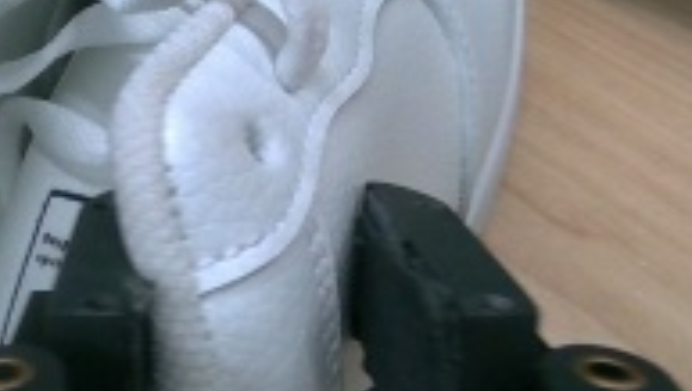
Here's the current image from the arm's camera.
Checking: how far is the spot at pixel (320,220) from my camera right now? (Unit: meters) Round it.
0.10 meters
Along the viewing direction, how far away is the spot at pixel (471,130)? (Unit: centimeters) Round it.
17 centimeters
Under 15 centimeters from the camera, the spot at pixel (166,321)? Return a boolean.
True
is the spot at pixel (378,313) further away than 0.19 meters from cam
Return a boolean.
False
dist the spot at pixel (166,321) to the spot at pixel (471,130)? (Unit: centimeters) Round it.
10 centimeters
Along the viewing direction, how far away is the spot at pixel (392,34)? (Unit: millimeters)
140 millimeters
